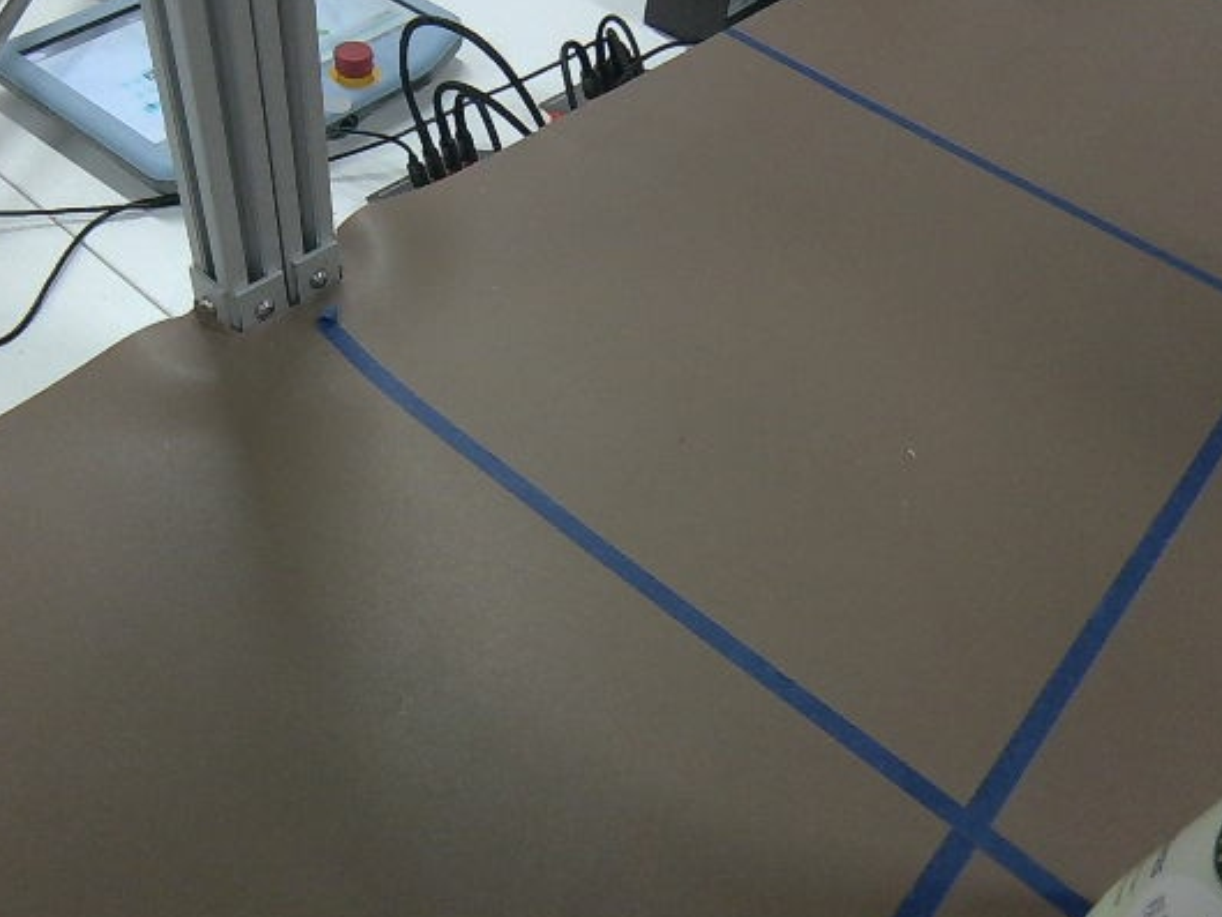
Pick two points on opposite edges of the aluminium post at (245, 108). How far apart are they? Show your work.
Physical size ≈ 7.2 cm
Edges: (162, 117), (325, 101)
Size in the image = √((325 - 162)² + (117 - 101)²) = 164 px
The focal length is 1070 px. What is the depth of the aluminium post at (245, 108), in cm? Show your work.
Depth = focal length · physical size / size in the image = 1070 · 7.2 / 164 = 47.0 cm
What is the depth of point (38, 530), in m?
0.430
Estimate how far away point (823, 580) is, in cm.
45.3
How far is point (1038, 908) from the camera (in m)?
0.371
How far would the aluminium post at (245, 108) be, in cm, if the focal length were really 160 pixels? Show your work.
Depth = focal length · physical size / size in the image = 160 · 7.2 / 164 = 7.0 cm
